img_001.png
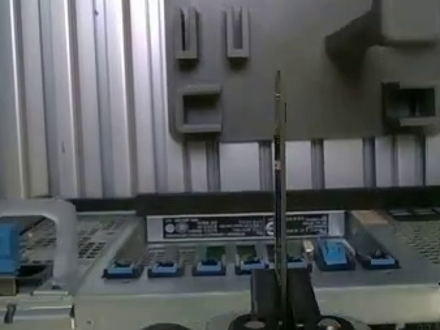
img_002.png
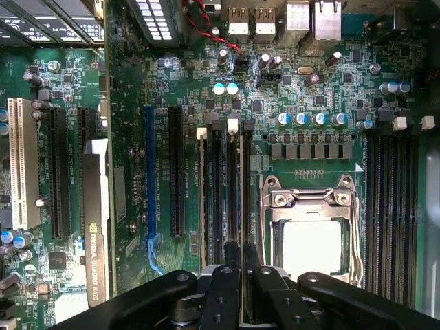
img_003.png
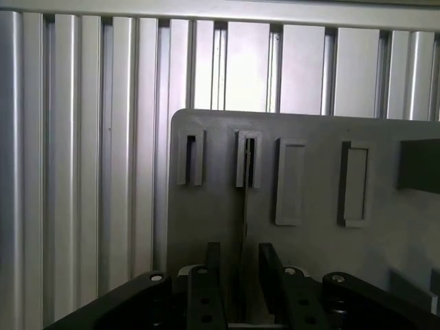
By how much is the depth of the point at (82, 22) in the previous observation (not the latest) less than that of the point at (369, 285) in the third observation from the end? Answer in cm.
3.4
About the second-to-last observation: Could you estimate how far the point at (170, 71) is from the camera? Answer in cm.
19.0
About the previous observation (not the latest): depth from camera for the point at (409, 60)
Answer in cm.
19.9
